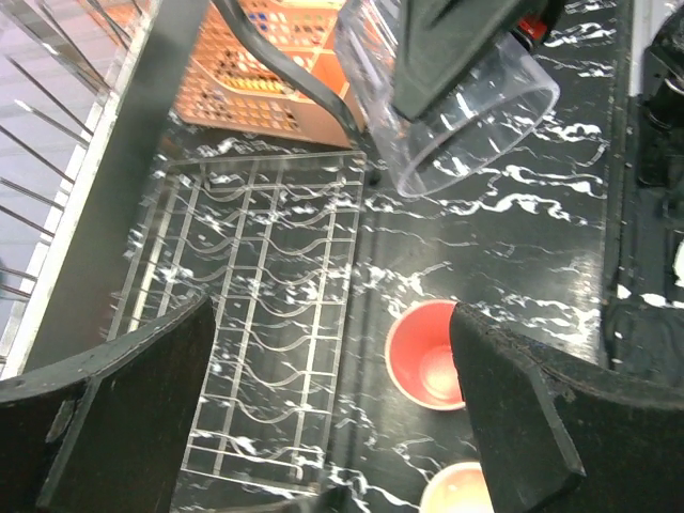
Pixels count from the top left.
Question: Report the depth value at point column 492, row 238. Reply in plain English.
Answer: Its depth is about 48.7 centimetres.

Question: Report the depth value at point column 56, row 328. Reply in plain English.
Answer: Its depth is about 15.0 centimetres.

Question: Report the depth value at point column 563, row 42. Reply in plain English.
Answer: Its depth is about 55.9 centimetres.

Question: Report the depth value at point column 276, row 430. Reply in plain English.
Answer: Its depth is about 47.3 centimetres.

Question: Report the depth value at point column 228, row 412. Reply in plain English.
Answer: Its depth is about 49.7 centimetres.

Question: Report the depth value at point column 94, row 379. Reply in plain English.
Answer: Its depth is about 7.8 centimetres.

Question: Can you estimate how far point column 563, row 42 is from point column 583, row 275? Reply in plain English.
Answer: Straight line: 33.3 centimetres.

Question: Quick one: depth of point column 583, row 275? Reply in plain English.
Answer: I'd say 44.5 centimetres.

